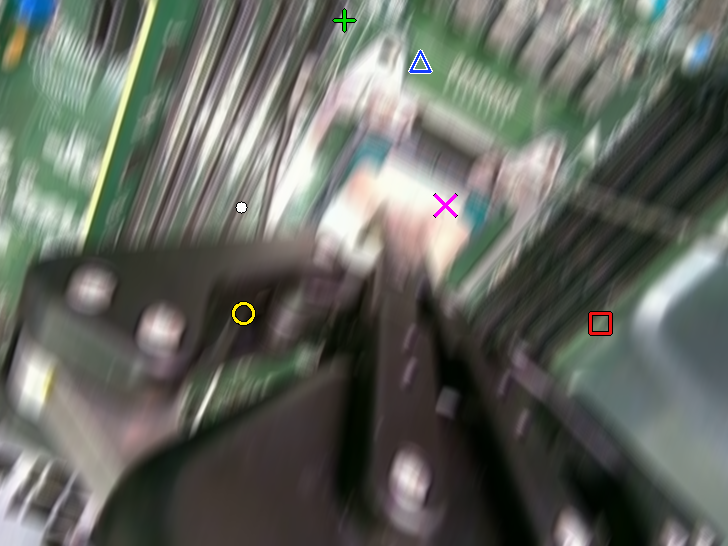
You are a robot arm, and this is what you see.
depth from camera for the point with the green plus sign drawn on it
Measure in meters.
0.129 metres
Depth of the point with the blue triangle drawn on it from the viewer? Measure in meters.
0.135 metres
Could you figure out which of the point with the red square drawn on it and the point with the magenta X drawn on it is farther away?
the point with the red square drawn on it
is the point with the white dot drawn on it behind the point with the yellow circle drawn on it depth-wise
yes
